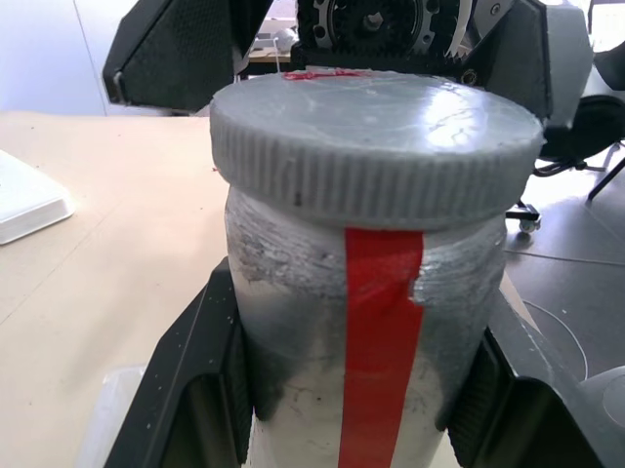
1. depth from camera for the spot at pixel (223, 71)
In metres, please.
~0.097 metres.
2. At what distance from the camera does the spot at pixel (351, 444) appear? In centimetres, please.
~6.6 centimetres.
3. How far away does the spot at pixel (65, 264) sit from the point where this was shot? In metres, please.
~0.324 metres.
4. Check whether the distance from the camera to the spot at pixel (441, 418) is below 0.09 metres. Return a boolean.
True
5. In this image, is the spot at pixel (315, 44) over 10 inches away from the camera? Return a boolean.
False
